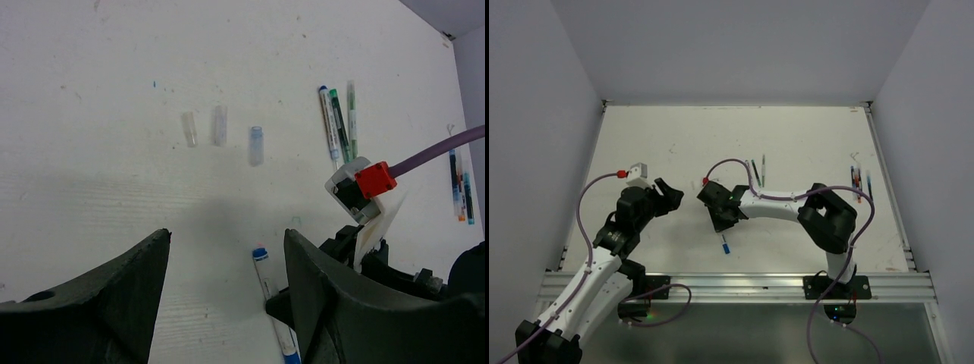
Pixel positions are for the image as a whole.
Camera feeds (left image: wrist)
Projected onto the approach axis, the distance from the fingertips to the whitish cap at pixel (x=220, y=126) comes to 0.17 meters.
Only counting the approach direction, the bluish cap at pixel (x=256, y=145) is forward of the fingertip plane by 0.18 meters.
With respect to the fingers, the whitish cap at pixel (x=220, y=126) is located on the left.
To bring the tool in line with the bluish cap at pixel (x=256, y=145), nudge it right.
